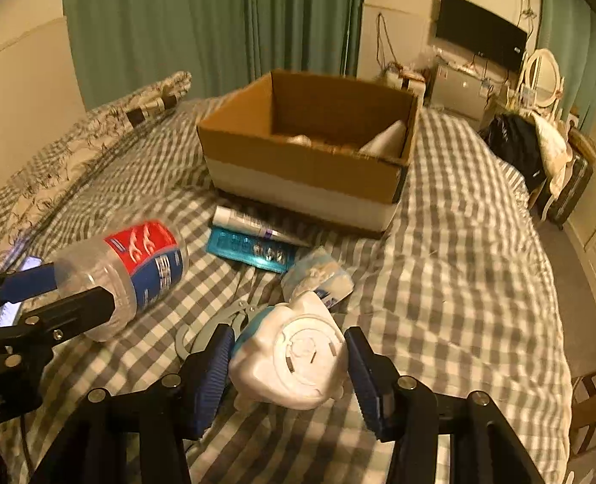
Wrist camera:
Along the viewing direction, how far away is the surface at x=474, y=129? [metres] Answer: 1.42 metres.
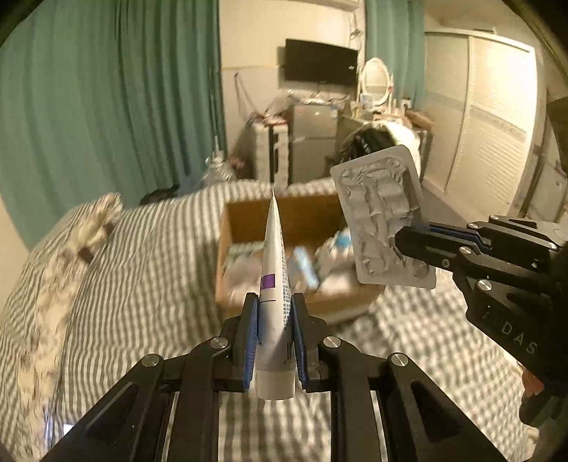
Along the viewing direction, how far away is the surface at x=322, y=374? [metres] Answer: 0.06 metres.
